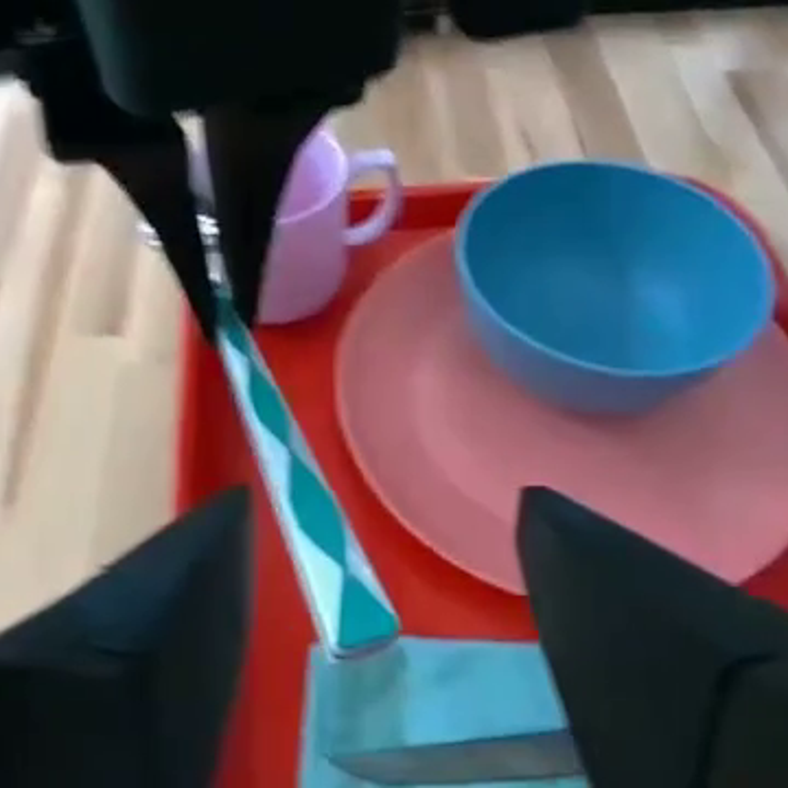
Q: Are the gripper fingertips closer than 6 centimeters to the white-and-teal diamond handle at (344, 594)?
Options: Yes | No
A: Yes
